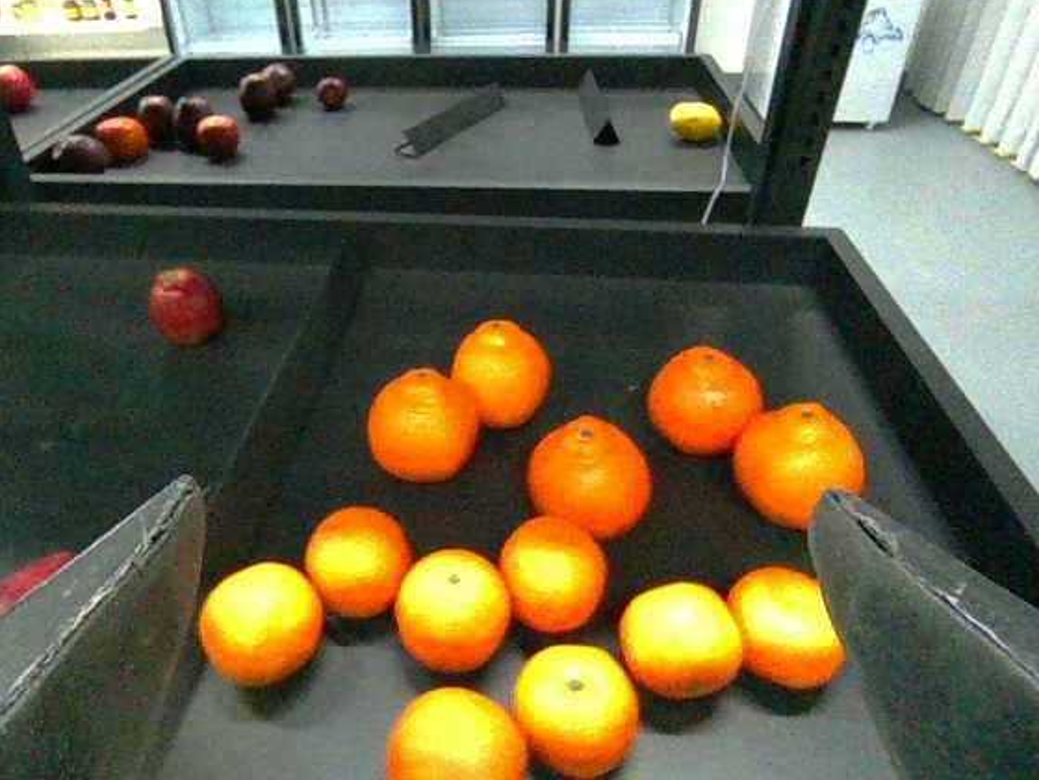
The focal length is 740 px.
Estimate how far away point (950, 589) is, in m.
0.076
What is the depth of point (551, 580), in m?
0.498
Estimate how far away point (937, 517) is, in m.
0.591
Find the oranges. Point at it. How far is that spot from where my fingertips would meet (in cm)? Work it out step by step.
Where the fingertips would meet: pixel (504, 509), depth ~ 10.0 cm
Oranges: pixel (449, 606), depth ~ 47.6 cm
Ahead = object depth - fingertip depth = 47.6 - 10.0 = 37.6 cm
Right of the fingertips ~ -0.5 cm
Down from the fingertips ~ 14.7 cm
Distance = sqrt(ahead**2 + right**2 + down**2) = sqrt(37.6**2 + (-0.5)**2 + 14.7**2) = 40.4 cm
